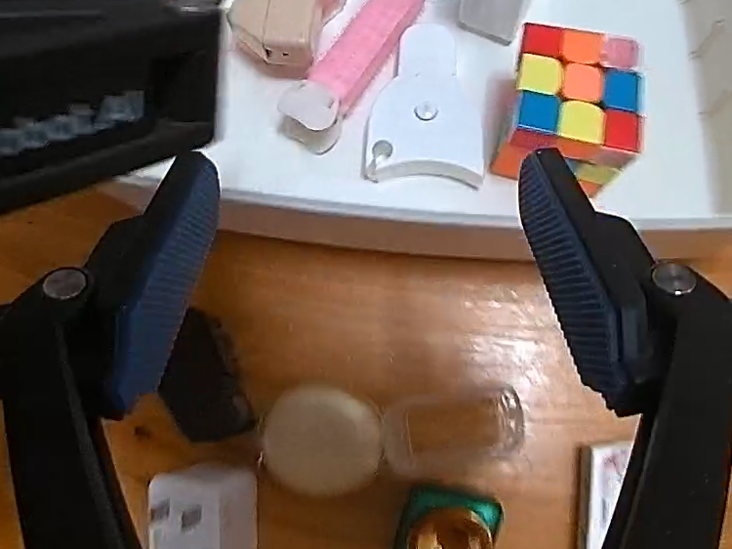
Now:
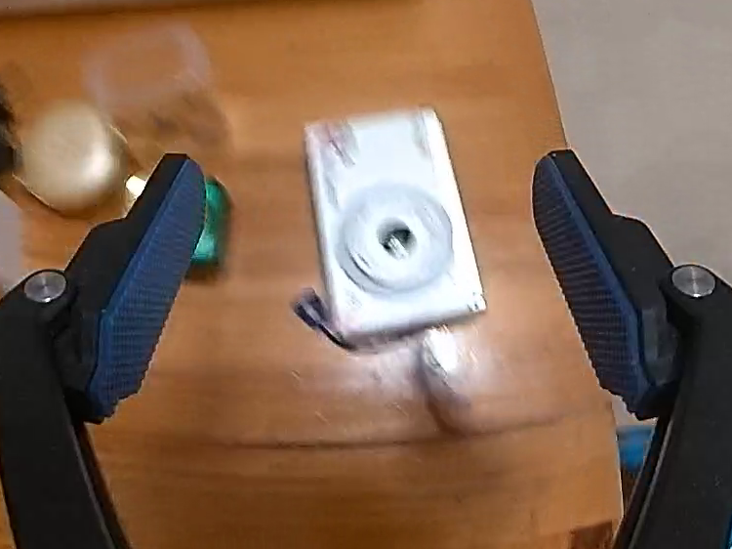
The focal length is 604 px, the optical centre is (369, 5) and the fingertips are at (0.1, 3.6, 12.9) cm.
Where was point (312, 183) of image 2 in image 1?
[586, 500]
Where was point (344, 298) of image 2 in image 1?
out of view
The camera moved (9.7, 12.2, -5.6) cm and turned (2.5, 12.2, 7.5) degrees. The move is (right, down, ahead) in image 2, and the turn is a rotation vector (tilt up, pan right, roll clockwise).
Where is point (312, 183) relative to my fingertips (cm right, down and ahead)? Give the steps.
In image 1: (586, 500)
Lens distortion: too large to triangulate
Depth by eye ≈ 23.3 cm
Right of the camera ≈ -2.3 cm
Down from the camera ≈ 7.1 cm
Offset = (right, down, depth) − fingertips = (-2.3, 7.1, 23.3) − (0.1, 3.6, 12.9) = (-2.4, 3.5, 10.4) cm
Between the fingers? no
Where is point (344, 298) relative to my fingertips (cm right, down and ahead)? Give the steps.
In image 1: out of view, so can't triangulate
Depth by eye ≈ 19.9 cm
Right of the camera ≈ -0.9 cm
Down from the camera ≈ 10.5 cm
Offset = (right, down, depth) − fingertips = (-0.9, 10.5, 19.9) − (0.1, 3.6, 12.9) = (-1.0, 6.9, 7.0) cm
Between the fingers? no
